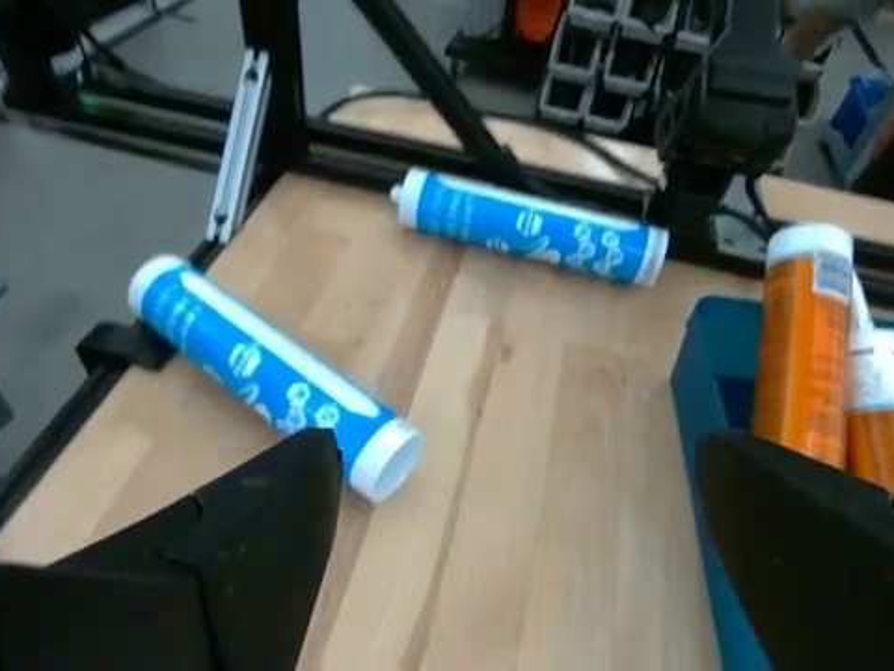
[request] A point further along the ray from the orange sealant tube near (811, 248) past the blue-and-white tube near (284, 383) lies on which side of the blue-and-white tube near (284, 383), left or right?
[reply] Left.
[request] Which sits closer to the frame's right border: the blue-and-white tube near (284, 383) or the orange sealant tube near (811, 248)?
[reply] The orange sealant tube.
